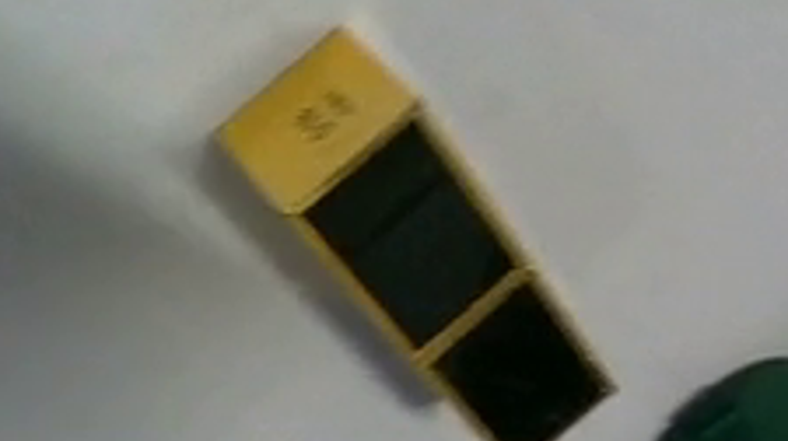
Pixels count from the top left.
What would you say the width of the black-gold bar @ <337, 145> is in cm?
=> 2.3 cm
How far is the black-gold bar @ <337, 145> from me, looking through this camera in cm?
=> 17.2 cm
